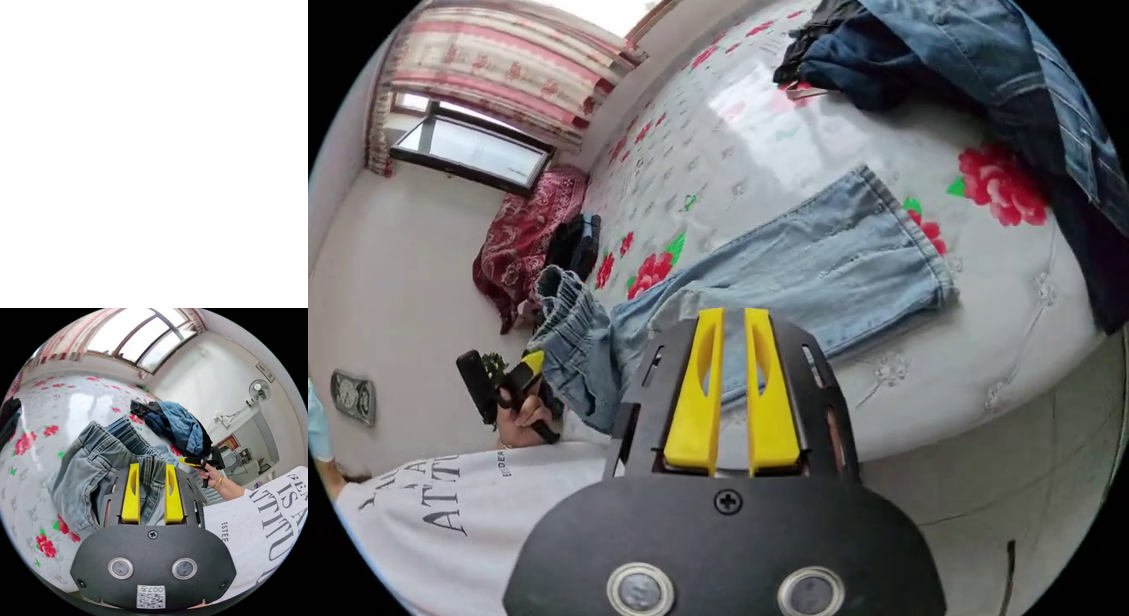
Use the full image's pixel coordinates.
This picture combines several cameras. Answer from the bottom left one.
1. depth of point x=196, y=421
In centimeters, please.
99.7
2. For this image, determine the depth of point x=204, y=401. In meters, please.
1.780
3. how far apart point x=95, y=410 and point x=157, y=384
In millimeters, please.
2735
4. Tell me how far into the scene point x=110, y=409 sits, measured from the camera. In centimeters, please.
75.3
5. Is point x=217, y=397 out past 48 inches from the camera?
Yes.
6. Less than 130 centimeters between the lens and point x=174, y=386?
No.
